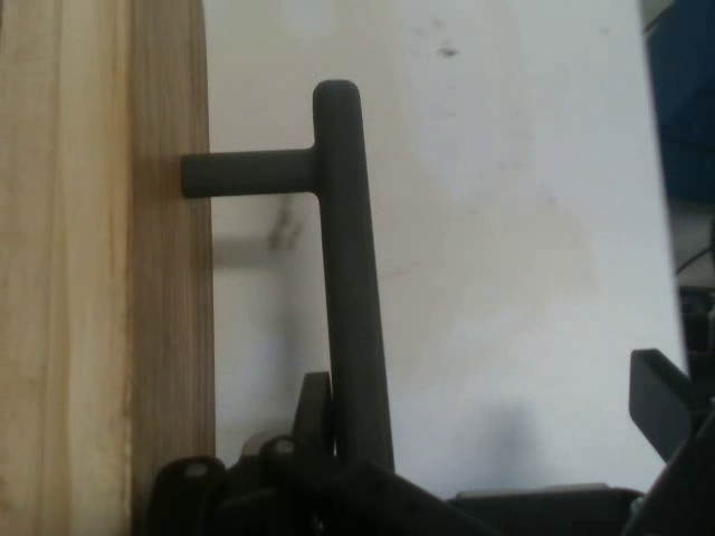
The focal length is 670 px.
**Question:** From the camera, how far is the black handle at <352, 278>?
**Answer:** 0.168 metres

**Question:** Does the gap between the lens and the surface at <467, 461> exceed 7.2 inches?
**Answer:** yes

